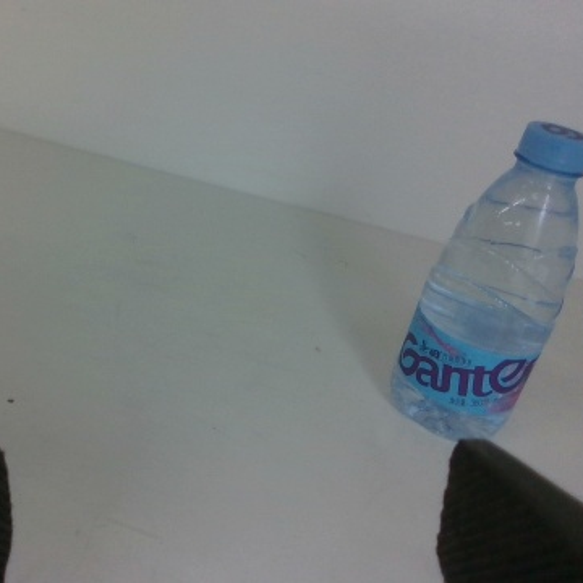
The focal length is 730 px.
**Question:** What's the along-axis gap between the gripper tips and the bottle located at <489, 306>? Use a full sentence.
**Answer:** Along the gripper's pointing direction, the bottle located at <489, 306> lies ahead of the fingertips by 22.9 centimetres.

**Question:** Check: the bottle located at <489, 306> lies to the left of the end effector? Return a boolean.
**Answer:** false

